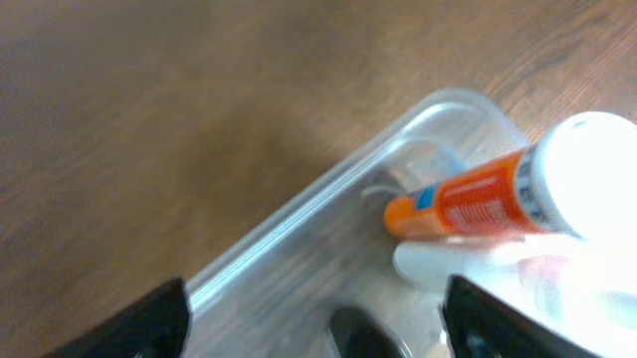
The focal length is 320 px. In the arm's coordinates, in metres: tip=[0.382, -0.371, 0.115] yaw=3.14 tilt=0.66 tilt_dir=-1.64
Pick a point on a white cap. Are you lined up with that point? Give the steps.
White cap: at (584, 158)
Where the gripper would land if lowered vertically: (308, 268)
Offset right in the picture ≈ 0.067 m
Offset up in the picture ≈ 0.036 m
Picture right, in the arm's axes = (cos(yaw), sin(yaw)) = (cos(3.14), sin(3.14)) = (-1.000, 0.002)
Picture up, in the arm's axes = (-sin(yaw), cos(yaw)) = (-0.002, -1.000)
Move = offset right * picture right + offset up * picture up = 0.067 * (-1.000, 0.002) + 0.036 * (-0.002, -1.000) = (-0.067, -0.036) m
Goal = tip + move = (0.382, -0.371) + (-0.067, -0.036) = (0.315, -0.407) m
Distance to move = sqrt((-0.067)^2 + (-0.036)^2) = 0.076 m
Lined up (within 0.02 m)? 0.076 >= 0.02, so no
